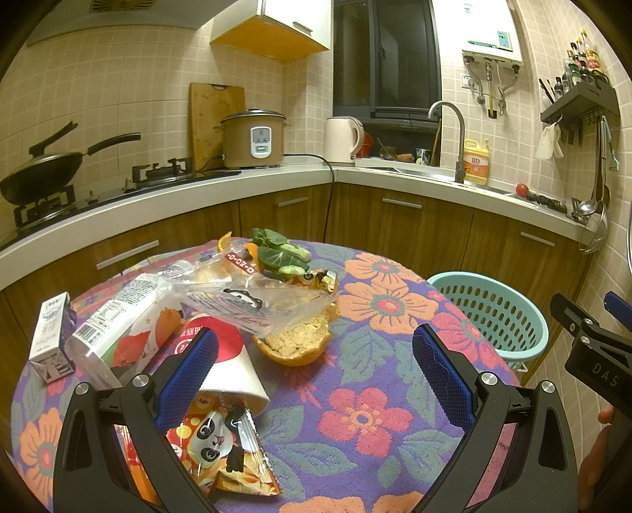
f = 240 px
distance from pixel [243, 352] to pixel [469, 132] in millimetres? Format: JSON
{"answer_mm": 1384}

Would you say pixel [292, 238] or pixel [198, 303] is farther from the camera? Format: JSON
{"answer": "pixel [292, 238]"}

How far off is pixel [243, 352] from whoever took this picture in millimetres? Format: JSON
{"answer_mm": 164}

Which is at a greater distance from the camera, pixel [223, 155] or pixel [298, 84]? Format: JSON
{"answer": "pixel [298, 84]"}

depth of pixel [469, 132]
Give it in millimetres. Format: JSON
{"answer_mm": 954}

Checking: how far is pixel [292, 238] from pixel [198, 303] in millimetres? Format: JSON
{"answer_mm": 644}

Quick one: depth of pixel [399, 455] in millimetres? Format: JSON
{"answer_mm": 119}

